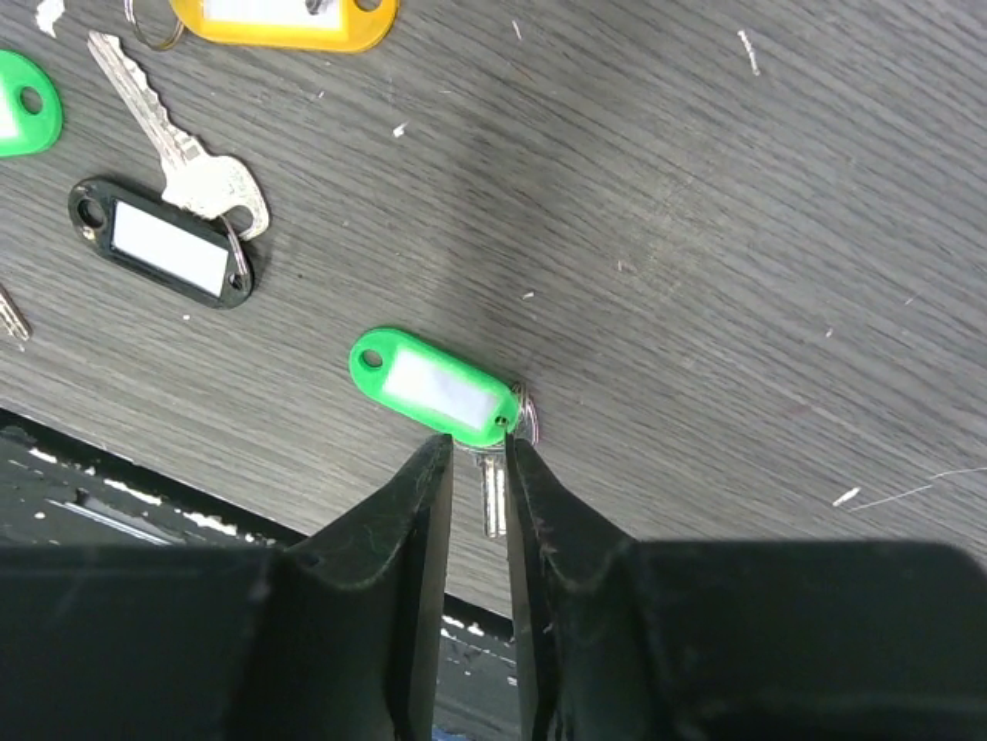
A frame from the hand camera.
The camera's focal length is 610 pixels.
### Next: overall length of the black-tagged key at (156, 240).
A: 0.048 m
B: 0.026 m
A

### Depth of the bare key at (207, 186) from the viewer?
A: 0.077 m
B: 0.144 m
C: 0.268 m
B

### Compute the depth of the black-tagged key at (156, 240) in camera coordinates.
A: 0.149 m
B: 0.099 m
A

